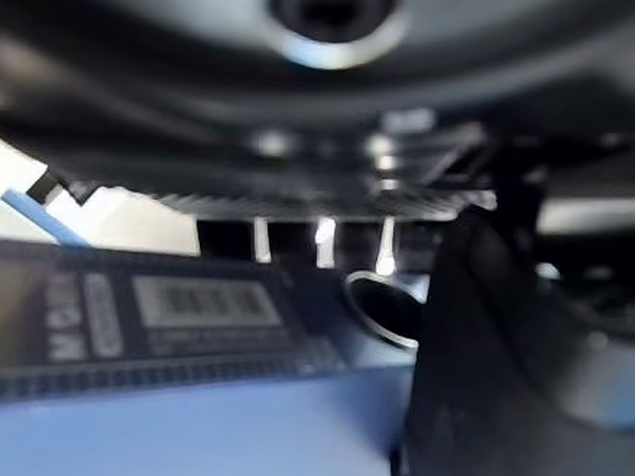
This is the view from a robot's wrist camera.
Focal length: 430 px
Input: Compare the depth of the surface at (x=577, y=35) and the surface at (x=344, y=444); which is closer to the camera? Reply in plain English.
Output: Of the two, the surface at (x=577, y=35) and the surface at (x=344, y=444), the one nearest the camera is the surface at (x=577, y=35).
Input: Report the depth value at the surface at (x=399, y=184). A rough figure will do. Reply in plain English.
Output: The surface at (x=399, y=184) sits 6 cm from the camera.
Input: What's the depth of the surface at (x=109, y=73) in this frame? A rough figure will do. Reply in plain English.
Output: From the lens, the surface at (x=109, y=73) is about 5 cm away.
Input: Estimate depth: the surface at (x=441, y=220). A rough figure will do. Reply in plain English.
Output: The camera sees the surface at (x=441, y=220) at a depth of 8 cm.
Input: What depth does the camera see the surface at (x=599, y=292) at? A rough figure will do. Reply in plain English.
Output: The scene depth at the surface at (x=599, y=292) is 5 cm.
Input: How far into the scene is the surface at (x=248, y=449), counting from the camera? A rough figure will do. Reply in plain English.
Output: From where the picture was taken, the surface at (x=248, y=449) is about 7 cm away.
